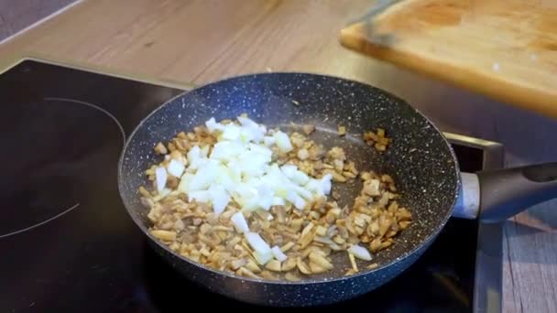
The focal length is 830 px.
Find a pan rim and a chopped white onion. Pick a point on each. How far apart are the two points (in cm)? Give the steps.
Pan rim: pixel (301, 283), depth ≈ 59.6 cm
Chopped white onion: pixel (245, 171), depth ≈ 75.6 cm
Offset across the image ≈ 9.1 cm
Depth offset = 75.6 - 59.6 = 16.0 cm
Total distance = √(offset across the image² + depth offset²) = √(9.1² + 16.0²) = 18.4 cm
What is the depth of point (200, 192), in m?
0.731
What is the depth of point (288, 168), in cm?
76.5
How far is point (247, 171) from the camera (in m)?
0.756
